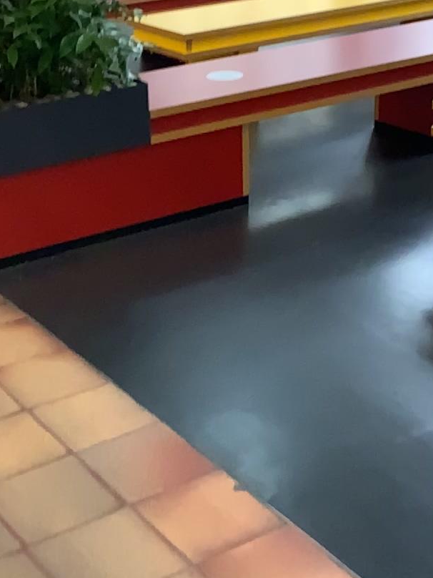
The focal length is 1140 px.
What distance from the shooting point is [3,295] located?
11.5 feet

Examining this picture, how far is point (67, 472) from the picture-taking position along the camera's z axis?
264 centimetres

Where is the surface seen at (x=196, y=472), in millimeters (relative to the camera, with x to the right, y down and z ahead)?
(-48, 412, 2648)

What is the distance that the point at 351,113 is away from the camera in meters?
4.54

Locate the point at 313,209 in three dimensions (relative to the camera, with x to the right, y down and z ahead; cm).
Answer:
(36, -29, 418)

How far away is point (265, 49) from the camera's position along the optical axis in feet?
14.8

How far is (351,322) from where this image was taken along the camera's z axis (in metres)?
3.33

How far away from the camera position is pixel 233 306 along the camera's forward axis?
343 cm

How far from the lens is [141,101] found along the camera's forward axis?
3.98 metres

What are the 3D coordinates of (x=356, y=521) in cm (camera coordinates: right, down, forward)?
(29, 48, 249)

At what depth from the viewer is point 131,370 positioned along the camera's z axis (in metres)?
3.08

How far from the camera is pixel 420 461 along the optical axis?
2.68 metres
